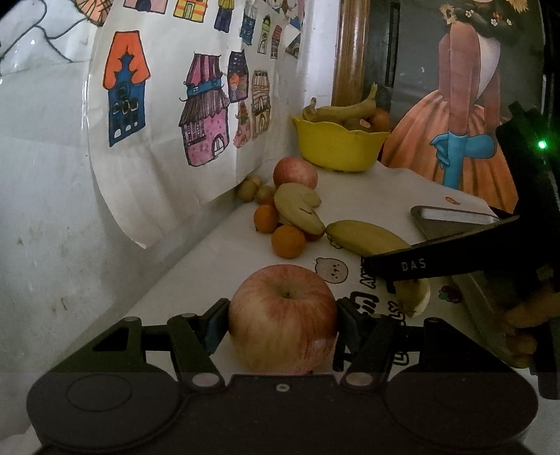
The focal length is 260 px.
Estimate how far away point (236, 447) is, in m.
0.038
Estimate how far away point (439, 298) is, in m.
0.214
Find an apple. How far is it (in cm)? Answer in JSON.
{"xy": [282, 310], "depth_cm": 11.9}
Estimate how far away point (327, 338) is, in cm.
12.1
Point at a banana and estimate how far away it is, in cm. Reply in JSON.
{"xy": [364, 239], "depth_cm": 24.7}
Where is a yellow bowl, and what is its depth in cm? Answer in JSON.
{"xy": [333, 147], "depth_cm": 46.3}
